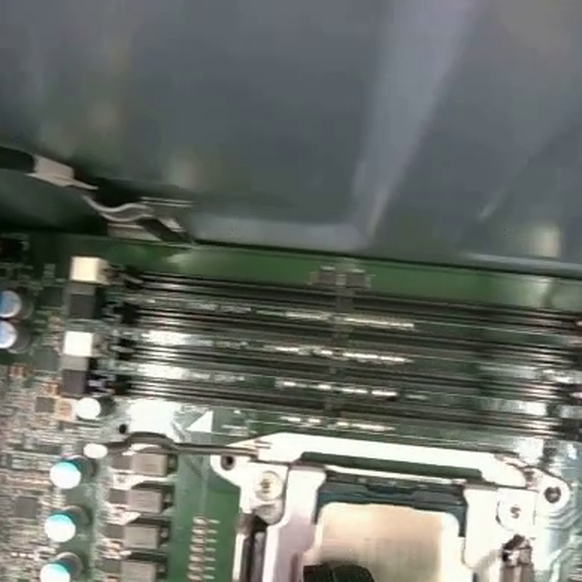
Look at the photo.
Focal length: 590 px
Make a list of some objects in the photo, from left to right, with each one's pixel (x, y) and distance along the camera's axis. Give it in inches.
- cylindrical capacitor: [60, 527]; 6.6 in
- cylindrical capacitor: [67, 473]; 6.6 in
- cylindrical capacitor: [96, 408]; 6.6 in
- silver screw: [269, 485]; 6.6 in

